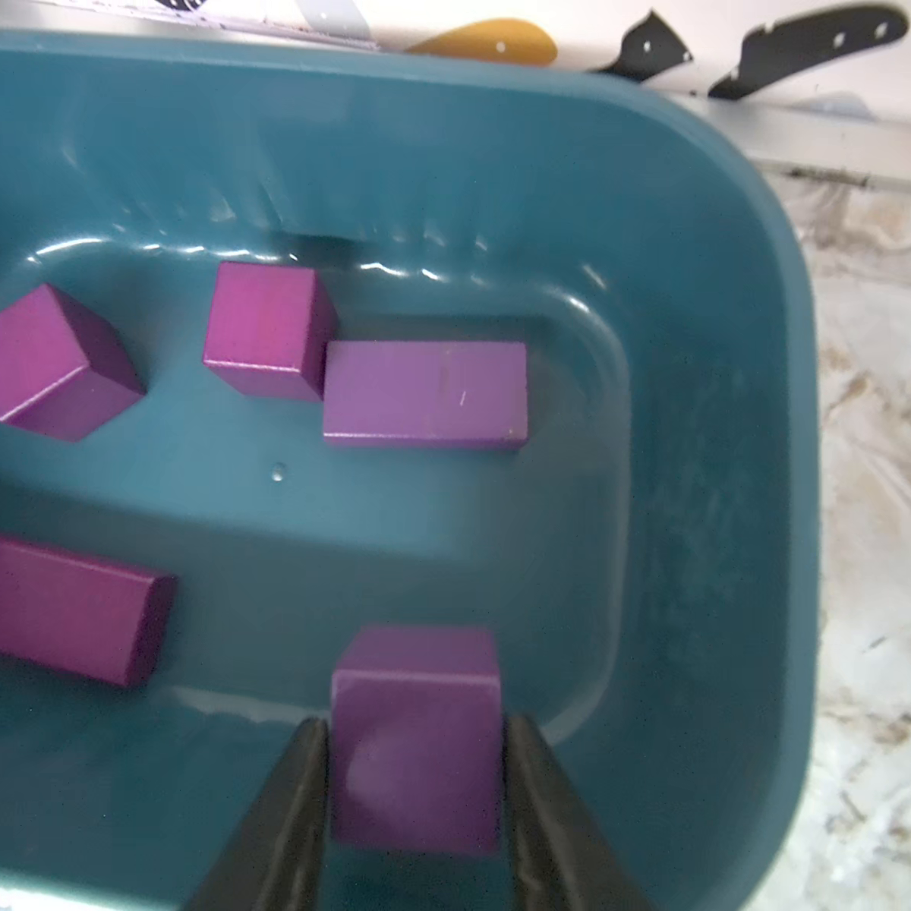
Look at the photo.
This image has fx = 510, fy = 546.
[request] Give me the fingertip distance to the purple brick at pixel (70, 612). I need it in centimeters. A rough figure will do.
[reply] The fingertips are 11 centimeters from the purple brick at pixel (70, 612).
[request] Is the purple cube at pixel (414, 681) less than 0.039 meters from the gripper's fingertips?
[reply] Yes
